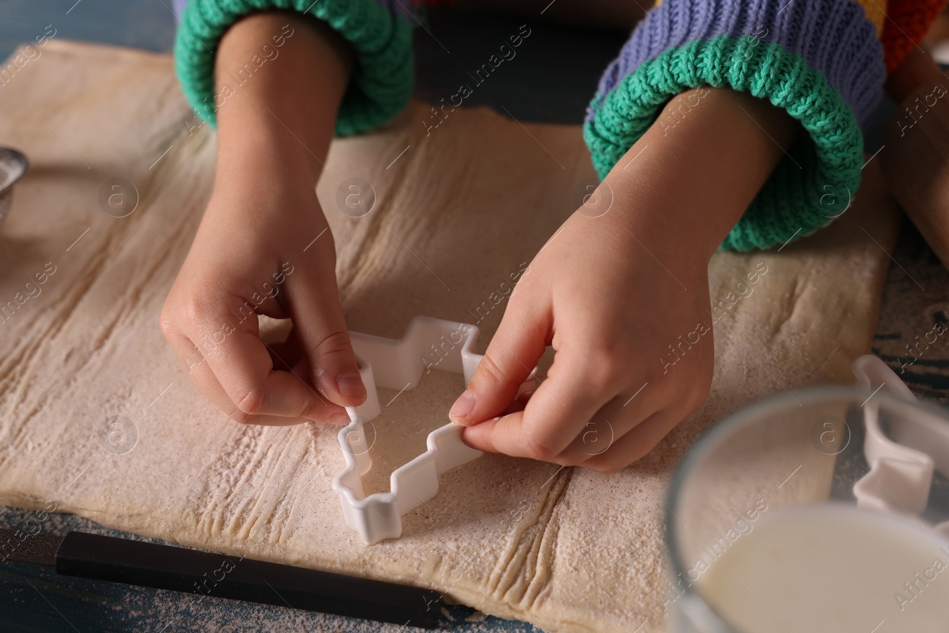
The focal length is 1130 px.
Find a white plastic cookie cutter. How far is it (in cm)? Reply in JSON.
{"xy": [439, 443], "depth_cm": 36.0}
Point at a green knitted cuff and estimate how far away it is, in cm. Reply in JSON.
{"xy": [760, 77], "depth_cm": 37.8}
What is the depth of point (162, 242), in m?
0.465
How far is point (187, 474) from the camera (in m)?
0.380
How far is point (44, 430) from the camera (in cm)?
39.9
